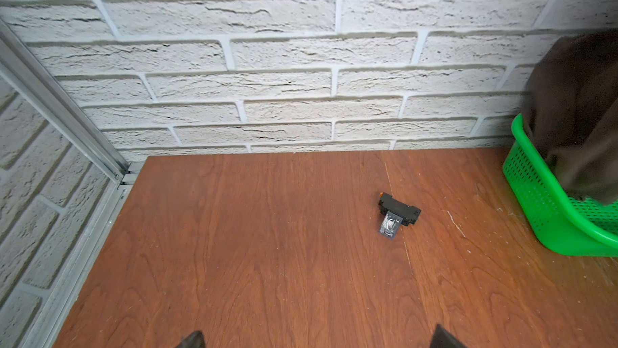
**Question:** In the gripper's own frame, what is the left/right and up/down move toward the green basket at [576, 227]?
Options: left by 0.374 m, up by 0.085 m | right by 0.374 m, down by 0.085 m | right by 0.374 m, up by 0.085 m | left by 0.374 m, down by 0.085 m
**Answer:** right by 0.374 m, down by 0.085 m

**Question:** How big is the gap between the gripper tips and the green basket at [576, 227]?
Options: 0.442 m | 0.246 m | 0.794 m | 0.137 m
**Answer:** 0.442 m

